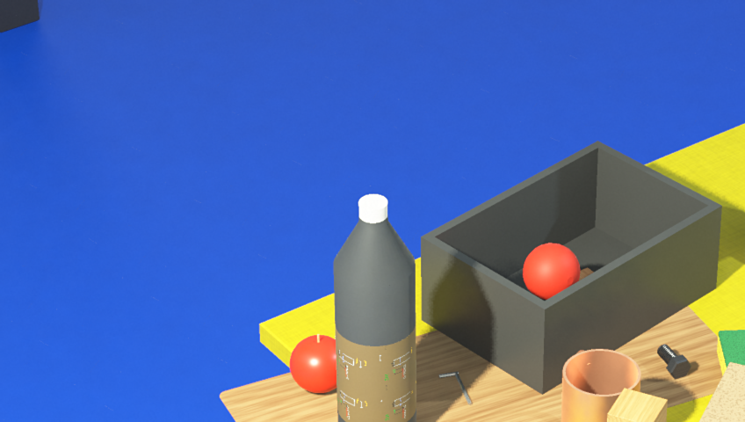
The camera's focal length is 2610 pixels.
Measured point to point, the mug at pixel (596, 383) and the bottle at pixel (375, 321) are 0.3 m apart.
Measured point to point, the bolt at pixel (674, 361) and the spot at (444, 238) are 0.3 m apart.
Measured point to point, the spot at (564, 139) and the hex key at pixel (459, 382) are 1.8 m apart.
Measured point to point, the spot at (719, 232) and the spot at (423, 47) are 2.0 m apart.
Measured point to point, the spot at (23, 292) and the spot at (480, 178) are 0.8 m apart.
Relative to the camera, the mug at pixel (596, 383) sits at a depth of 2.9 m.
